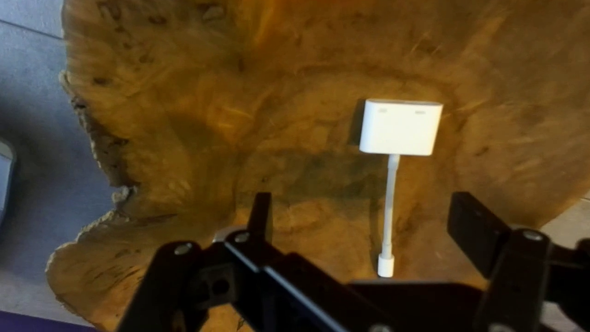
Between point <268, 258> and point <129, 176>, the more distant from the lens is point <129, 176>.
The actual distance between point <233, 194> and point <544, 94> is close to 6.4 inches.
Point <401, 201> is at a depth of 7.9 inches.
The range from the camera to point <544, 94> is 6.1 inches.
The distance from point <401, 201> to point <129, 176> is 5.8 inches.
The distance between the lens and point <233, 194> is 7.6 inches.
